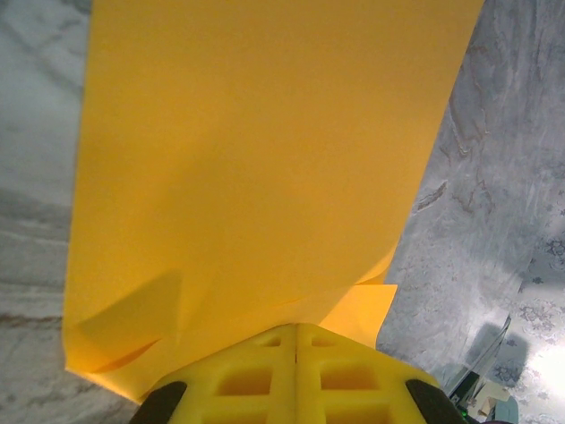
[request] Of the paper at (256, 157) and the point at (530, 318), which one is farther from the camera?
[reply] point at (530, 318)
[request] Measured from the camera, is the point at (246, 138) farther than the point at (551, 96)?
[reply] No
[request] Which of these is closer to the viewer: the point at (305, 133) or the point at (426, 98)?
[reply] point at (305, 133)
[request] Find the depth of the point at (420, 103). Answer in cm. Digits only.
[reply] 10.5
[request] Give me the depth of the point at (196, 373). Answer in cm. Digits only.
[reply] 6.7
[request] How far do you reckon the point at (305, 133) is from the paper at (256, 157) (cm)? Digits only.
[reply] 1.4
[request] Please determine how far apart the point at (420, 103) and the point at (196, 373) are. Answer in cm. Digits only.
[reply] 9.5
